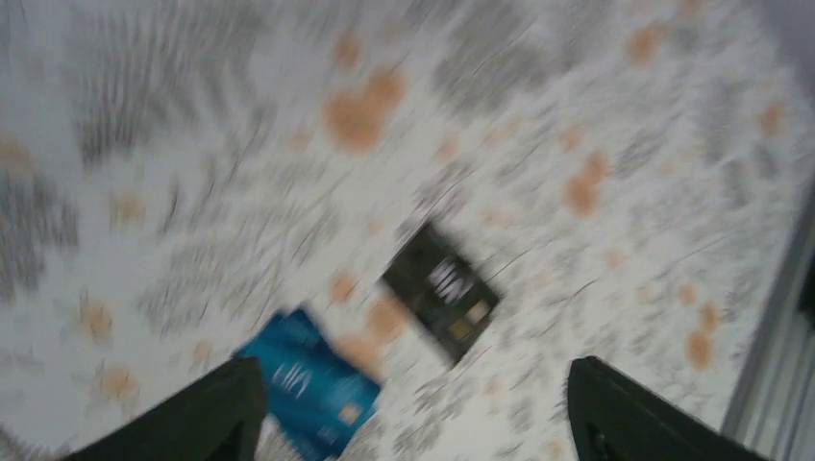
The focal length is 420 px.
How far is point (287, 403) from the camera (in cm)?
25.0
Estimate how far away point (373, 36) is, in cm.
32.5
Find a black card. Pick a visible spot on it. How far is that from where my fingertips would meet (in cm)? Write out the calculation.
Where the fingertips would meet: pixel (417, 379), depth ≈ 9.5 cm
Black card: pixel (436, 285), depth ≈ 30.5 cm
Forward = object depth - fingertip depth = 30.5 - 9.5 = 21.0 cm
Right of the fingertips ≈ 1.8 cm
Down from the fingertips ≈ 0.7 cm
Straight-line distance = sqrt(forward^2 + right^2 + down^2) = sqrt(21.0^2 + 1.8^2 + 0.7^2) = 21.1 cm
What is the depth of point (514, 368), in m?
0.320
